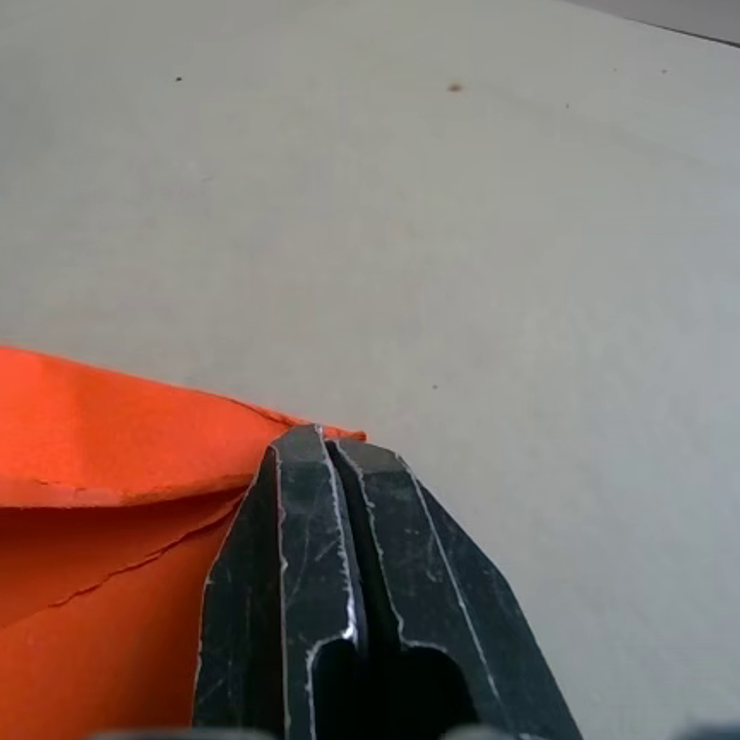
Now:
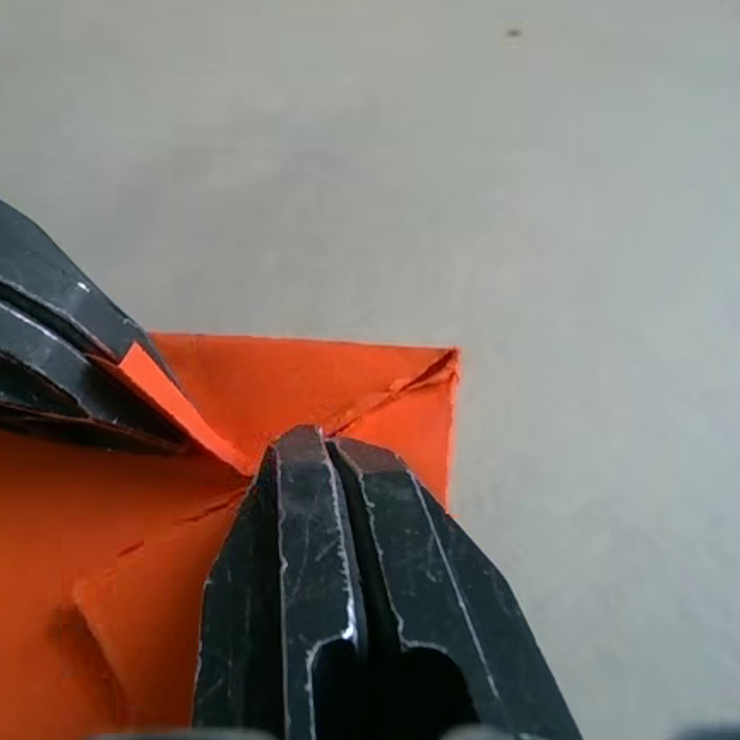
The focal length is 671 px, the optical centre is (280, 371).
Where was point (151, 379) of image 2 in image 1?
moved
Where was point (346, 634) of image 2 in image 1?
on the gripper
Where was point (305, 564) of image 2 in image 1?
on the gripper
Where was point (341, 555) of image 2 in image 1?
on the gripper
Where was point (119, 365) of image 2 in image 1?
moved
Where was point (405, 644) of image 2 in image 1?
on the gripper
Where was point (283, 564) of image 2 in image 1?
on the gripper
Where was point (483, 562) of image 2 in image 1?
on the gripper
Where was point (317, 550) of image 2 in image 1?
on the gripper
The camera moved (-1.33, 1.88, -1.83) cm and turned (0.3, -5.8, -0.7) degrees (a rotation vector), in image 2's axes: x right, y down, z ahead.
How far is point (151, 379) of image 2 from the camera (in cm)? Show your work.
In image 1: it moved, so can't triangulate
Depth ≈ 10.4 cm
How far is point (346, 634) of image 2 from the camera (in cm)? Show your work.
In image 1: it moves with the camera, so can't triangulate
Depth ≈ 5.8 cm
